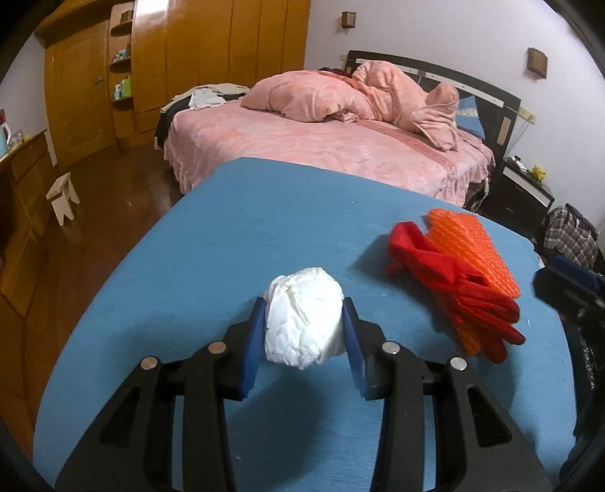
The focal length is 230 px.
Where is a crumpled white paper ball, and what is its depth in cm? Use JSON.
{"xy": [303, 329], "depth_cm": 9.9}
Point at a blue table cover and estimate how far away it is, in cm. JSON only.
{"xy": [227, 227], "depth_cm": 24.2}
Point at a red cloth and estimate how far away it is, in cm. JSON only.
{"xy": [446, 280], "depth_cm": 15.6}
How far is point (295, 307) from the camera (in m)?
0.104
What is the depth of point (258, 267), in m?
0.205
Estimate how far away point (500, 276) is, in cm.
19.4
